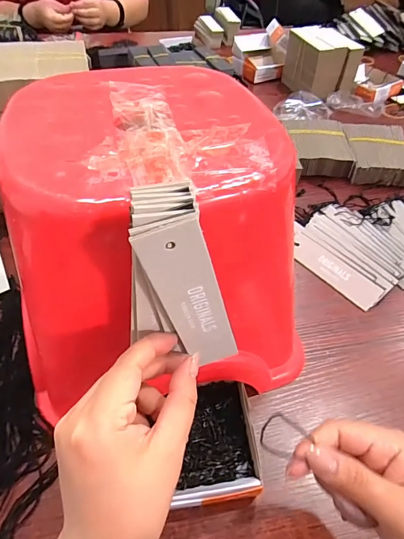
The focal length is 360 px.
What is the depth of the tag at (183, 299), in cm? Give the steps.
Edge pixels: (162, 223), (204, 365)
Physical span ≈ 8.3 cm
Apparent span = √((204 − 162)² + (365 − 223)²) = 148 px
Depth = focal length × physical span ÷ apparent span = 360 × 8.3 ÷ 148 = 20.2 cm
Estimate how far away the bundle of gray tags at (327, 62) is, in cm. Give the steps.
Edge pixels: (286, 52), (357, 71)
Physical span ≈ 15.5 cm
Apparent span = √((357 − 286)² + (71 − 52)²) = 73 px
Depth = focal length × physical span ÷ apparent span = 360 × 15.5 ÷ 73 = 76.4 cm
